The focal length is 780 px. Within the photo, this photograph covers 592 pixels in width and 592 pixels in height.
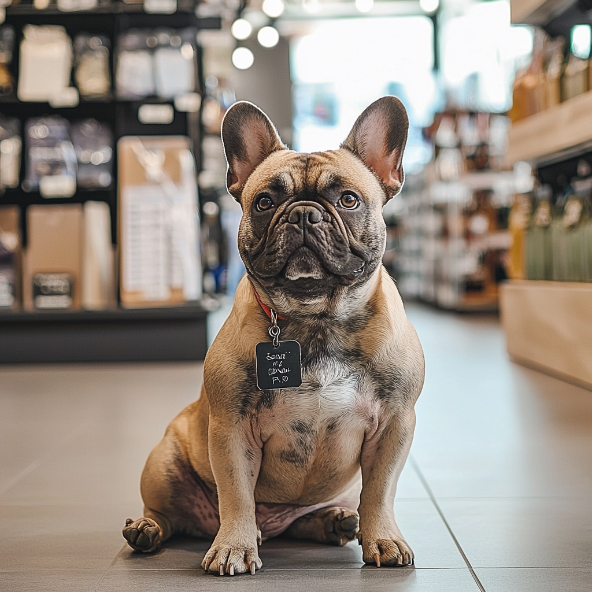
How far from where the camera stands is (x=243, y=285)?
1626mm

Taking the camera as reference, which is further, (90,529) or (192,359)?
(192,359)

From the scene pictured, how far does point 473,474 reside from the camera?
7.50ft

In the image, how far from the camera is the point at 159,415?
319 centimetres

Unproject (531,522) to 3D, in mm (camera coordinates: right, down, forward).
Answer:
(552, 532, 1829)

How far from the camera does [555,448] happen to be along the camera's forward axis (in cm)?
254

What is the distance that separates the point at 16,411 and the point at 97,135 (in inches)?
90.8

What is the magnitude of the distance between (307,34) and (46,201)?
8759 millimetres

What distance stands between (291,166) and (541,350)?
302 centimetres

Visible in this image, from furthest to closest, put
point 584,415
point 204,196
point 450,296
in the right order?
1. point 450,296
2. point 204,196
3. point 584,415

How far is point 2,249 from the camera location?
485 centimetres

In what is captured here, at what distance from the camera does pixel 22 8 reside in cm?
504

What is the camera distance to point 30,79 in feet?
16.3

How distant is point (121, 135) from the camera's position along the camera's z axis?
5141 mm

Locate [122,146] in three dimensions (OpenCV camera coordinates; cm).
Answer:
(-107, -92, 482)

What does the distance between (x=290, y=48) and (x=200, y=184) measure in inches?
332

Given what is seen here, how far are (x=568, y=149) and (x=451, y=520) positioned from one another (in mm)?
2648

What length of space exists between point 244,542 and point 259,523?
7.0 inches

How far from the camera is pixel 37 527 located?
6.13 ft

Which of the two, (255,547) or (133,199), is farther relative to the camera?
(133,199)

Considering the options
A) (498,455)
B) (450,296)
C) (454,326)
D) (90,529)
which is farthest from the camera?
(450,296)

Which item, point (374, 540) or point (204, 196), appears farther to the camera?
point (204, 196)

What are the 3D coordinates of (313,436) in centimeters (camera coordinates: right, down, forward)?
(3, 27, 150)
